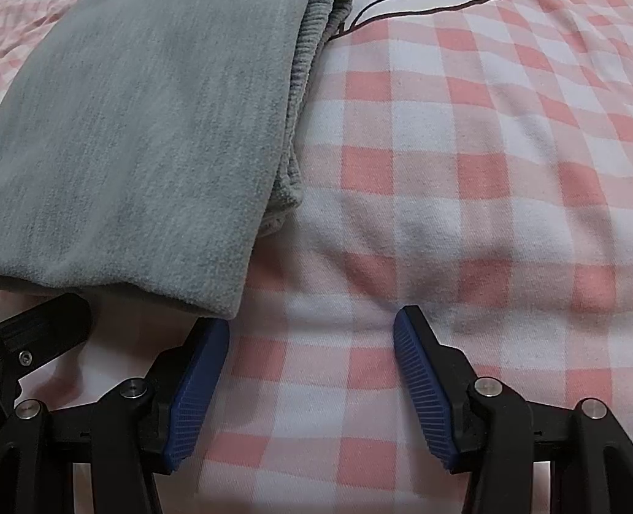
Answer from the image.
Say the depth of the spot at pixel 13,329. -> 8.9 centimetres.
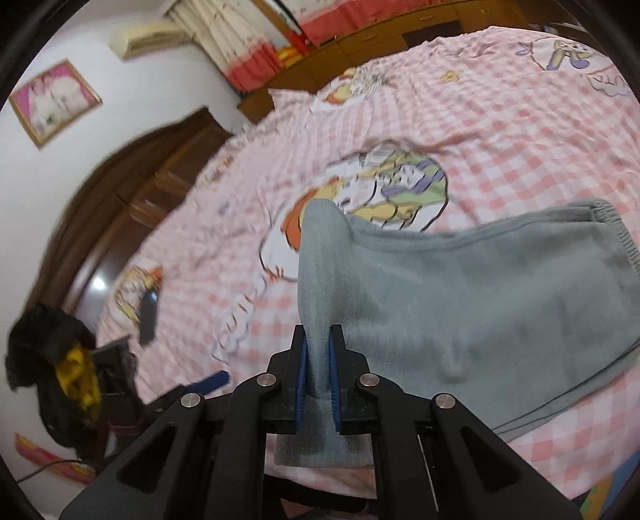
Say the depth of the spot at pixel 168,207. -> 108.7 centimetres.
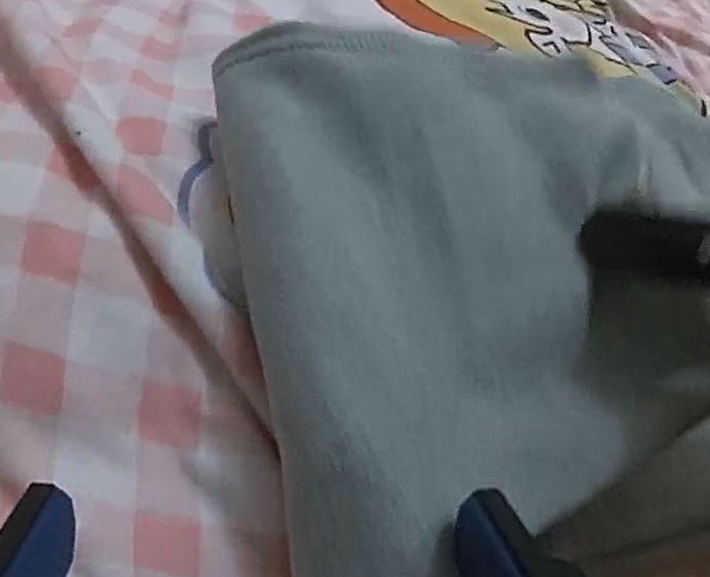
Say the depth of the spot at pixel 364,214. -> 16.2 centimetres.
